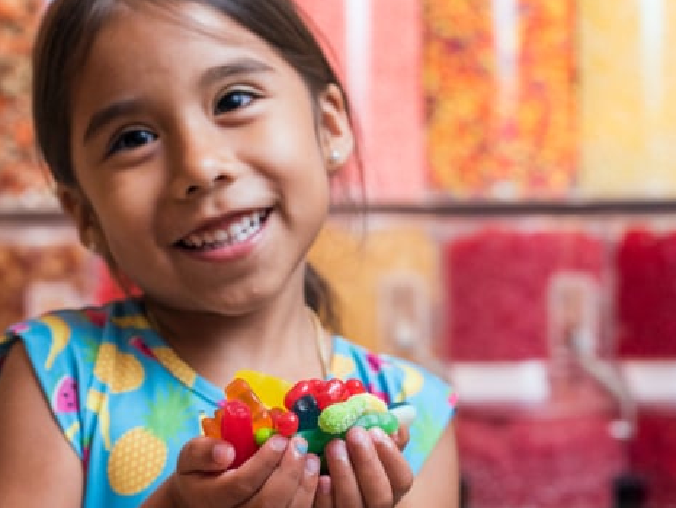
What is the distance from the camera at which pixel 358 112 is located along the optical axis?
1688 mm

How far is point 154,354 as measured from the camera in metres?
0.92

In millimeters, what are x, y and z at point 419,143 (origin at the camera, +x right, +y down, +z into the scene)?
(106, -144, 1688)

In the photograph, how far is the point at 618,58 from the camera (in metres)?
1.69

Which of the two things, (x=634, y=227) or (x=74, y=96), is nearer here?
(x=74, y=96)

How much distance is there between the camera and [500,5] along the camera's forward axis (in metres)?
1.71

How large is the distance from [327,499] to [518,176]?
105 cm

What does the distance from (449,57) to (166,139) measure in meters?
0.93

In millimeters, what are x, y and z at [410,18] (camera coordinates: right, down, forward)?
(97, -314, 1719)

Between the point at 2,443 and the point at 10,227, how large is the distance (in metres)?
0.81

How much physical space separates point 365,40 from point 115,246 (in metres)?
0.91

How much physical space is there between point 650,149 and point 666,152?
2 centimetres

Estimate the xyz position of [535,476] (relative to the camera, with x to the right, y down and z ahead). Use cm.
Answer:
(24, 27, 158)

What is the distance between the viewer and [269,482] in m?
0.66

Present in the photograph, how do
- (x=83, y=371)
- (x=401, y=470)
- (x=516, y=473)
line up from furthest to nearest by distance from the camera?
(x=516, y=473), (x=83, y=371), (x=401, y=470)

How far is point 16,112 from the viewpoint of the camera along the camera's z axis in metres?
1.64

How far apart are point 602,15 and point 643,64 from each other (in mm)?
89

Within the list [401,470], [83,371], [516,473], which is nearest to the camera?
[401,470]

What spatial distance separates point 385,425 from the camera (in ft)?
2.26

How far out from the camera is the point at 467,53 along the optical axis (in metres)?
1.71

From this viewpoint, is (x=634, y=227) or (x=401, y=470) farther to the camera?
(x=634, y=227)

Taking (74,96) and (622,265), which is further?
(622,265)

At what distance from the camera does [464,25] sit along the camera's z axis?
1712mm
